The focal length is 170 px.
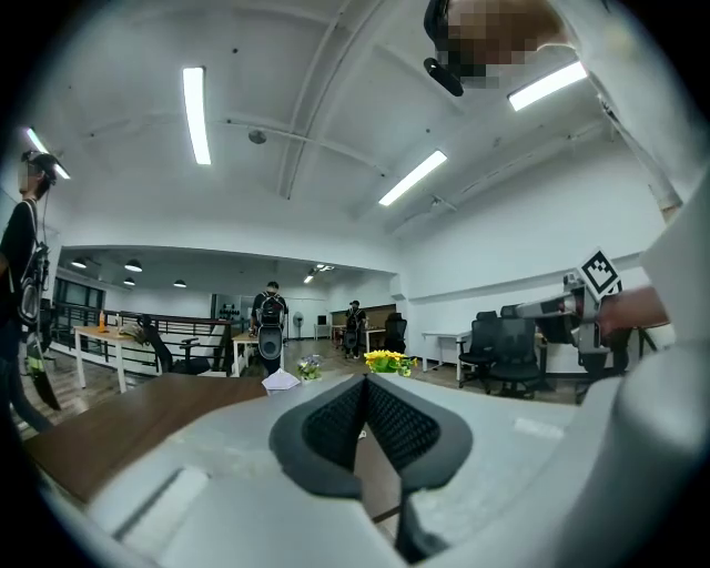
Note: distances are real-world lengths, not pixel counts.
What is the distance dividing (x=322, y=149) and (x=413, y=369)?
4006 millimetres

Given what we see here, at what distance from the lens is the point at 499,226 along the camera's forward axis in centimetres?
207.7

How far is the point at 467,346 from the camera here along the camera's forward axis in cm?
253.2

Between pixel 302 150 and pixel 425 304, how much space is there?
3.579 meters

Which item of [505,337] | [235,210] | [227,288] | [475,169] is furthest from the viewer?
[227,288]

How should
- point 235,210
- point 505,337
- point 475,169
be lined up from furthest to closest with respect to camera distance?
point 235,210 > point 475,169 > point 505,337

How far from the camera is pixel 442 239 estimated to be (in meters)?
3.022

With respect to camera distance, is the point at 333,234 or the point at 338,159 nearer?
the point at 338,159

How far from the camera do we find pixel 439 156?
1500mm

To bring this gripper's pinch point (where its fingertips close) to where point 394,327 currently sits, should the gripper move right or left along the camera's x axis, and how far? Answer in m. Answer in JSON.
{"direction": "right", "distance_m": 0.694}

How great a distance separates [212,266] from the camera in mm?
4660

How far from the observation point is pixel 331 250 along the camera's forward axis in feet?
10.541

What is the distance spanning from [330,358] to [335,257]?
8.364 feet

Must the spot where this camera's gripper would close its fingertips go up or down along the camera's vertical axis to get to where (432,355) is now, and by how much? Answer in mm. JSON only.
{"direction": "down", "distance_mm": 1392}

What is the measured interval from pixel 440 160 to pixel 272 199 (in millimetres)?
2874

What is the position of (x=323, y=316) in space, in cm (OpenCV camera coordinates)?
(-124.7, 101.2, 573.5)

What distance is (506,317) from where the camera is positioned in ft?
5.388

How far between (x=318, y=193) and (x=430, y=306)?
127.11 inches

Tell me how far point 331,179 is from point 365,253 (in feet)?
5.361

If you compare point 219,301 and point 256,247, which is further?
point 219,301

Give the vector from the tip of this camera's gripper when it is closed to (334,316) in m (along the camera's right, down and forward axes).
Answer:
(-0.862, 0.955, 5.632)

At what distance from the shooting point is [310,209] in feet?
10.212

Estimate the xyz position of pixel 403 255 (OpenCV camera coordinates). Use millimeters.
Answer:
(1077, -786, 3941)

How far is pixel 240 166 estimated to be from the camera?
2104mm

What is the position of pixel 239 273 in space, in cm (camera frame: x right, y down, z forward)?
(-418.6, -50.9, 509.9)

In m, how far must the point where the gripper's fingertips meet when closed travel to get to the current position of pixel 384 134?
2.717
